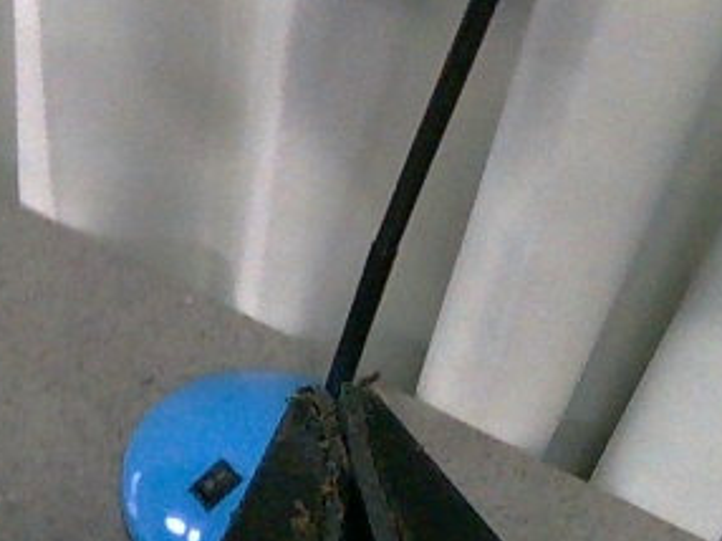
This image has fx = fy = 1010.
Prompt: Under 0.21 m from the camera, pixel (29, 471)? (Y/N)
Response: N

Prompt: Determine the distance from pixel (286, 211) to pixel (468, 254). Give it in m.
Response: 0.096 m

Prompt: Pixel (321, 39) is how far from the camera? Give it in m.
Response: 0.462 m

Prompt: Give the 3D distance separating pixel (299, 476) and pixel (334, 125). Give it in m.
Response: 0.418 m

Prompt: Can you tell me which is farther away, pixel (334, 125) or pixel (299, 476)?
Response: pixel (334, 125)

